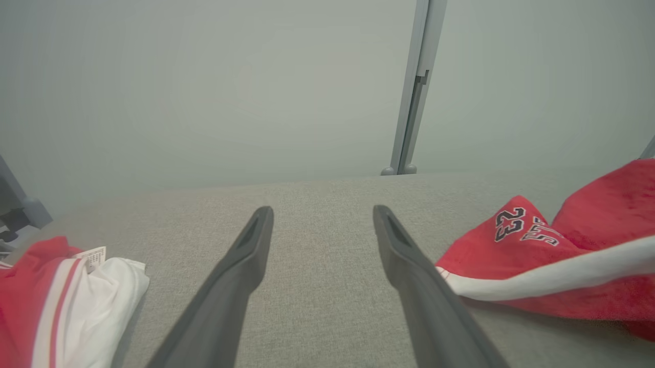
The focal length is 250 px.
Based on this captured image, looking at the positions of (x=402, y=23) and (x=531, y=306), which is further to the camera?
(x=402, y=23)

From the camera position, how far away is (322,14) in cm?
51.7

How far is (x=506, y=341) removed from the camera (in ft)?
0.633

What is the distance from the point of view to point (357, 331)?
0.648 feet

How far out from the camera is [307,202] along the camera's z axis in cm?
35.9

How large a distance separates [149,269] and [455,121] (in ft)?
2.520

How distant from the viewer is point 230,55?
1.714ft

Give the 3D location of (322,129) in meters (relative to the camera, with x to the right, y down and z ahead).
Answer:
(-0.016, -0.175, 0.647)

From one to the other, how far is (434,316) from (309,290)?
179mm

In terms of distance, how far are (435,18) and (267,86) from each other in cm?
41.9

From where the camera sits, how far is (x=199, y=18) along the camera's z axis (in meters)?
0.478

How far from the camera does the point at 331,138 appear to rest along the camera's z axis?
664 mm

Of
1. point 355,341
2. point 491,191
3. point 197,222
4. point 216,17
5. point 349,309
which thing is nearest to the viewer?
point 355,341

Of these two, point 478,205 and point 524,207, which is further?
point 478,205

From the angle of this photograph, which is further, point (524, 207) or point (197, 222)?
point (197, 222)

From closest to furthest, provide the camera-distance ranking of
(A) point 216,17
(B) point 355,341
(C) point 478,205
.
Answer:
(B) point 355,341
(C) point 478,205
(A) point 216,17

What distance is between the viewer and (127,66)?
0.492 m

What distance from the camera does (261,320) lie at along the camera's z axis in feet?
0.667

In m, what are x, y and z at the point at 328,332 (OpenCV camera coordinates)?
(0.000, 0.107, 0.197)

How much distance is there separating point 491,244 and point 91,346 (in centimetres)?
33.6

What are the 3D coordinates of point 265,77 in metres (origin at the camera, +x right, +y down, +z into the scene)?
(-0.142, -0.269, 0.558)

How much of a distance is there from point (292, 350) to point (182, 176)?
23.44 inches

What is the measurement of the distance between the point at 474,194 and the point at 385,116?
358mm
